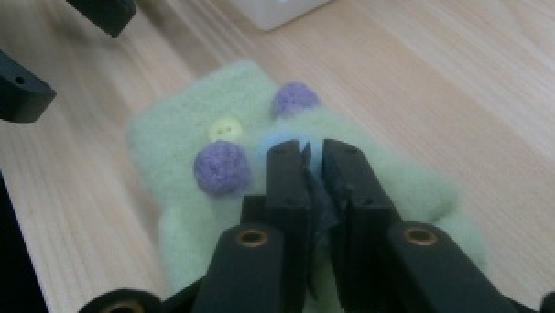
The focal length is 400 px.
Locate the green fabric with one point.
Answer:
[189, 147]

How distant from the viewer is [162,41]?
0.689ft

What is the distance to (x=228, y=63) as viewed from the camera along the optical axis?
199 millimetres

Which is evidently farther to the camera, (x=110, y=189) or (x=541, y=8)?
(x=541, y=8)

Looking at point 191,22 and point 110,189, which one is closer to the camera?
point 110,189

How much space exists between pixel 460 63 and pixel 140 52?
0.530ft

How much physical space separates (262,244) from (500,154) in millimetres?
137

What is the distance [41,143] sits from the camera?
7.08 inches

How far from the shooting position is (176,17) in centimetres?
21.9

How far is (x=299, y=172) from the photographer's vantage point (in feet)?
0.290

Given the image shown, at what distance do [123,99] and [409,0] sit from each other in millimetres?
159

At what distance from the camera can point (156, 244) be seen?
15.3 cm

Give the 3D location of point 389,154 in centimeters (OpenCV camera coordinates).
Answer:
(4.5, -0.1, 16.0)

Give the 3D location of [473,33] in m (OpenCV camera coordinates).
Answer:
(0.100, -0.063, 0.201)

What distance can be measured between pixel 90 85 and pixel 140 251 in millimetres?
94

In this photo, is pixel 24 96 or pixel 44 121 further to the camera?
pixel 44 121

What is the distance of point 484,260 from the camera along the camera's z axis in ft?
0.433

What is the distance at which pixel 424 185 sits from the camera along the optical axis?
0.139 meters
